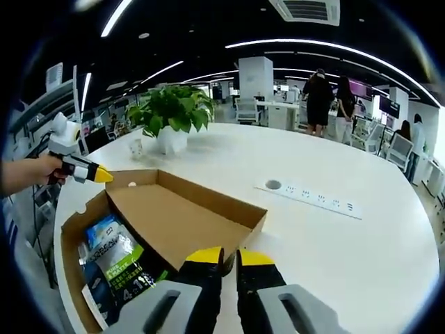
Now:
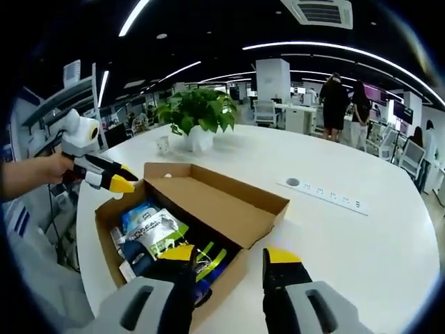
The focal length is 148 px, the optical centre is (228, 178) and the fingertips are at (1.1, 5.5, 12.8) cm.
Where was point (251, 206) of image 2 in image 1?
[223, 218]
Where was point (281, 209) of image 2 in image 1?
[257, 222]
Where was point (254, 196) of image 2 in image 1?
[227, 207]
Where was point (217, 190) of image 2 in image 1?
[185, 199]
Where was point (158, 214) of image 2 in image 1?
[116, 231]
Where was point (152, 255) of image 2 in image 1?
[107, 280]
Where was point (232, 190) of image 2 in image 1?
[202, 199]
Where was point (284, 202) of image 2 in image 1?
[261, 213]
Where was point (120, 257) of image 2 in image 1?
[83, 280]
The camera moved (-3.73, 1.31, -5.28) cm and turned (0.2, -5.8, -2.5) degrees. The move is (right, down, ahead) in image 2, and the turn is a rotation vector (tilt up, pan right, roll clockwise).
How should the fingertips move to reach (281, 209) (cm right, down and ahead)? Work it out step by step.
Same point in image 1: (257, 222)
Lens distortion: small
With the camera's turn undone = (257, 222) rotated by (-0.2, 5.8, 2.5) degrees = (271, 225)
Parallax in y = 225 - 209 = 16 px
Pixels from centre = 225 - 178 = 47 px
Depth = (focal length * move down - pixels from centre * move ahead) / parallax = (148 * 1.31 - 47 * (-5.28)) / 16 = (193.88 - (-248.16)) / 16 = 442.04 / 16 = 27.6 cm
Right of the camera ~ 10.5 cm
Down from the camera ~ 6.2 cm
Offset = (right, down, depth) - fingertips = (10.5, 6.2, 27.6) - (1.1, 5.5, 12.8) = (9.4, 0.7, 14.8) cm
Would the fingertips close on that exact spot? no
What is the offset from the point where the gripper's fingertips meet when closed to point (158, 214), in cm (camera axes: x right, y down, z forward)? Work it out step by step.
Same point in image 1: (116, 231)
Lens distortion: too large to triangulate
Estimated depth ~ 25.3 cm
Right of the camera ~ -13.4 cm
Down from the camera ~ 6.9 cm
Offset = (right, down, depth) - fingertips = (-13.4, 6.9, 25.3) - (1.1, 5.5, 12.8) = (-14.5, 1.4, 12.5) cm
Would the fingertips close on that exact spot? no
